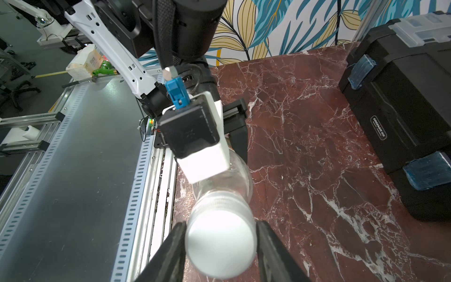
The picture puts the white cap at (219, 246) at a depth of eight centimetres.
